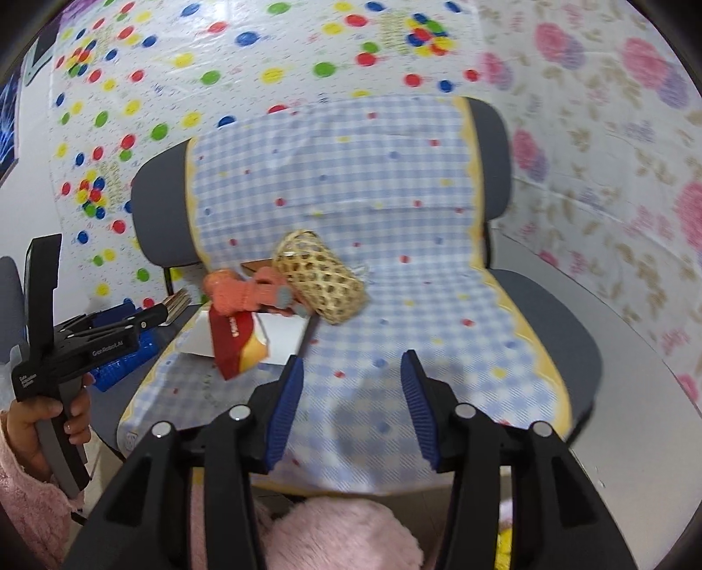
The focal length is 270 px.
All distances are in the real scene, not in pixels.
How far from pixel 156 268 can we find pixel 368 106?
2.257ft

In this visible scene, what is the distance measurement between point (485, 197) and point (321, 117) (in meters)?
0.341

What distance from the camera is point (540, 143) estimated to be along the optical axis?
458 millimetres

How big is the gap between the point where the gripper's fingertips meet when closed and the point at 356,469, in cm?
15.3

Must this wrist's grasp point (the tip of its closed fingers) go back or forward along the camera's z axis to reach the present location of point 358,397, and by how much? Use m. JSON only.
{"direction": "forward", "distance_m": 0.142}

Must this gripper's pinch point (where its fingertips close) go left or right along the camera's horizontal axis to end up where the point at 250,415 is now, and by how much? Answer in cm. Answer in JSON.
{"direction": "left", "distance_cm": 3.1}

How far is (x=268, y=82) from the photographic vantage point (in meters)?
0.457

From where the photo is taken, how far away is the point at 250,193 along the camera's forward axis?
0.451 m

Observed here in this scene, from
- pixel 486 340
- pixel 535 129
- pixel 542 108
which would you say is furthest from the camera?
pixel 535 129

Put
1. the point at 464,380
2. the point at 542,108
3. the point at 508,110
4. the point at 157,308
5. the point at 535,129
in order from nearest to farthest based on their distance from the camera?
the point at 157,308
the point at 464,380
the point at 542,108
the point at 535,129
the point at 508,110

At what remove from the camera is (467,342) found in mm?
322

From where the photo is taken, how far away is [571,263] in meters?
0.476

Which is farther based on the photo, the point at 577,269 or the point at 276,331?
the point at 577,269

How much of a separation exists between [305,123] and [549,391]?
554 millimetres

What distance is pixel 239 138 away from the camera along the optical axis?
0.425 m

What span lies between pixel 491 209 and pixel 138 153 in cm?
83.7

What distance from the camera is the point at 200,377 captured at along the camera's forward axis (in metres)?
0.318

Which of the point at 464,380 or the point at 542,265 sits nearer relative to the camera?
the point at 464,380

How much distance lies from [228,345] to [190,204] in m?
0.333

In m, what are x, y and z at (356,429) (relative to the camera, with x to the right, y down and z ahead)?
(0.005, 0.130, 0.241)

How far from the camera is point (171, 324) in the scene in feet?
1.504

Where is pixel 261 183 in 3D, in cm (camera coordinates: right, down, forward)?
(-16.2, -20.4, 44.5)

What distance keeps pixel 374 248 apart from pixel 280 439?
0.465 m

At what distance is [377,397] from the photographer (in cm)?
26.8

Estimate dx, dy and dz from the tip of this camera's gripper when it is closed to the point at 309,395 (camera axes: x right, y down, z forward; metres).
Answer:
(-0.044, 0.070, 0.145)

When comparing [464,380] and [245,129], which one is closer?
[464,380]

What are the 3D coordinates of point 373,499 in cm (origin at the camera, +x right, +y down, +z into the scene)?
(2.3, 20.1, 21.2)
